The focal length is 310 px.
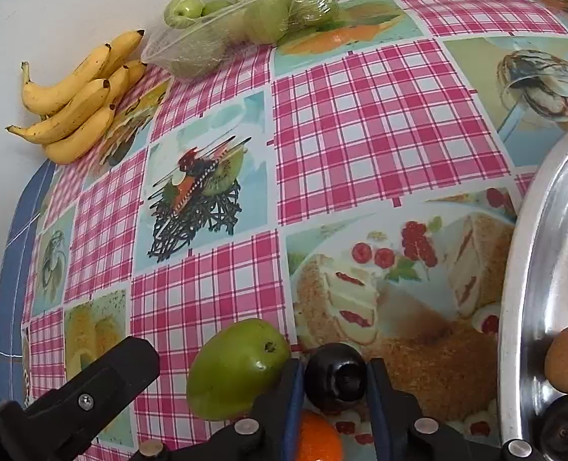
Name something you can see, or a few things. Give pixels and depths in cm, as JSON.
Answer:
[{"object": "dark plum", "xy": [336, 381], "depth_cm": 10.8}, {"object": "green mango", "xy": [236, 370], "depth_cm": 11.4}]

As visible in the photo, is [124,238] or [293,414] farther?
[124,238]

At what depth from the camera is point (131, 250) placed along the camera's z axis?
0.22m

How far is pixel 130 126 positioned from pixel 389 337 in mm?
340

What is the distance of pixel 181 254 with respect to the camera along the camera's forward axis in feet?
0.64

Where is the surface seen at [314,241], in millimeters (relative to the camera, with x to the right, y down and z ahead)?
(15, 5, 155)

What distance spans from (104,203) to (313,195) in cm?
22.3

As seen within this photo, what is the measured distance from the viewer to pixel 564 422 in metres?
0.06

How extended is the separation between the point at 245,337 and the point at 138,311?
0.382ft

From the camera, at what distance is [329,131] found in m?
0.18

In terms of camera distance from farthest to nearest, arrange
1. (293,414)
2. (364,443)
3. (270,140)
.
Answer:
(270,140) → (364,443) → (293,414)

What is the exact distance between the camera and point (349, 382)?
0.11m

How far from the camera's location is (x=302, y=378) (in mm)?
110

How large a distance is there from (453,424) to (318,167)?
147mm

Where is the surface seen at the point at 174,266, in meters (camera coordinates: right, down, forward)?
(-0.071, 0.021, 0.194)

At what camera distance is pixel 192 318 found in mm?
173

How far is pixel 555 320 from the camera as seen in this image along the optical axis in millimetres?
90
